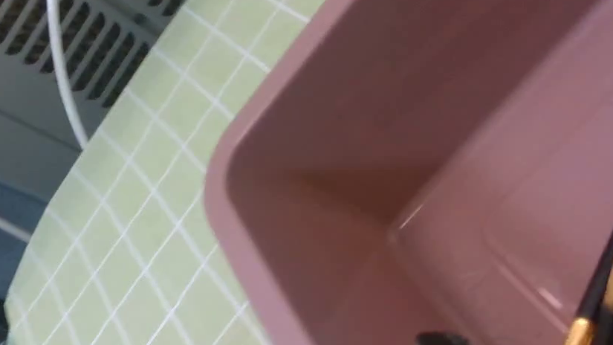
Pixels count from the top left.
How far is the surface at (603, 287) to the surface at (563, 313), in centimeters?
Estimated: 2.2 centimeters.
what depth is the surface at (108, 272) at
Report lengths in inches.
Roughly 20.3 inches from the viewpoint.
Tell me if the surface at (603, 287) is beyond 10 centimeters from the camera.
yes
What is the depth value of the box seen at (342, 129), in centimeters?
About 29.4 centimeters.
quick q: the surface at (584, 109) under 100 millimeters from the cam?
no
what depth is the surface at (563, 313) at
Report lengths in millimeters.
Around 271 millimeters.
